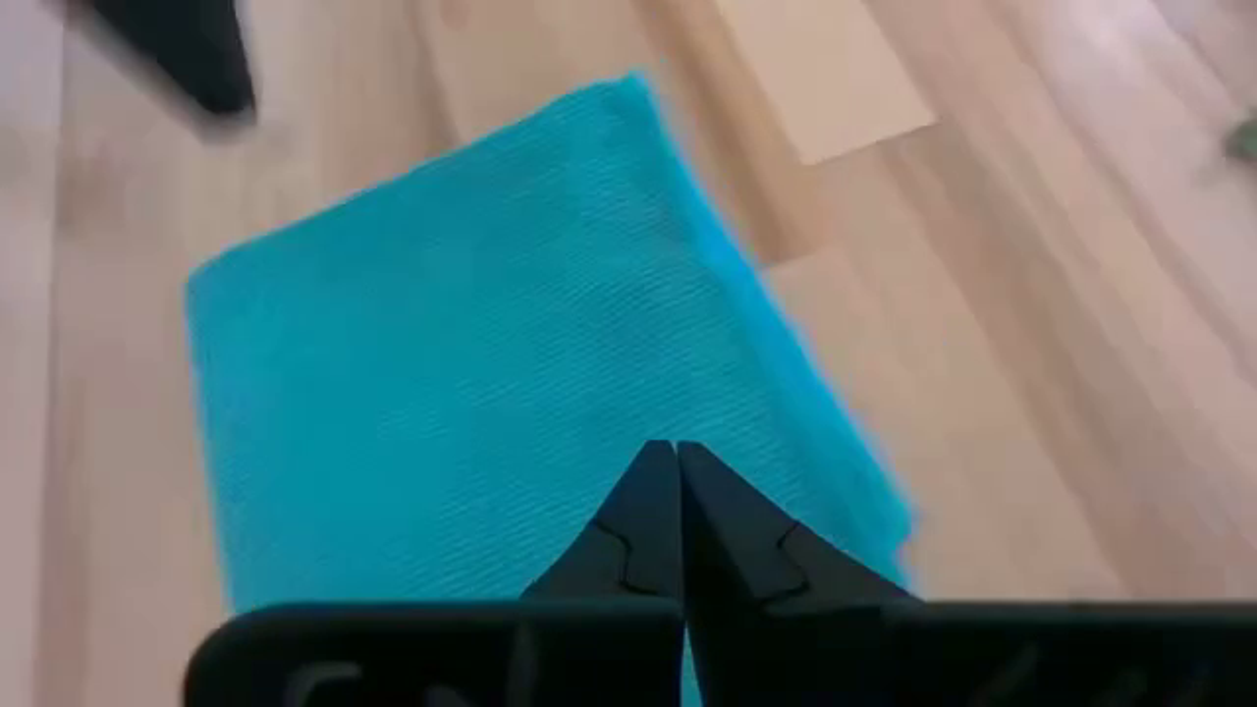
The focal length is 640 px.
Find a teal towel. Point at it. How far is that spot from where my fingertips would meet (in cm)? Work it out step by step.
Where the fingertips would meet: pixel (692, 465), depth ~ 10.9 cm
Teal towel: pixel (507, 321), depth ~ 17.5 cm
Forward = object depth - fingertip depth = 17.5 - 10.9 = 6.6 cm
Right of the fingertips ~ -4.4 cm
Down from the fingertips ~ -2.8 cm
Total distance = sqrt(forward**2 + right**2 + down**2) = sqrt(6.6**2 + (-4.4)**2 + (-2.8)**2) = 8.4 cm
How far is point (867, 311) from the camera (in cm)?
16.5
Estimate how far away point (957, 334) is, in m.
0.160
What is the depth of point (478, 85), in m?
0.213
